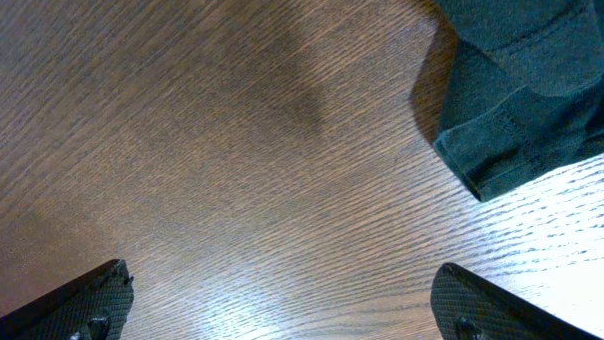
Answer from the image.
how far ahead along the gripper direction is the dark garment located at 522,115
4.6 cm
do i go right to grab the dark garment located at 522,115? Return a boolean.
true
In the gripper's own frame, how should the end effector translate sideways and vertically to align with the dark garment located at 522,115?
right by 9.1 cm / up by 3.6 cm
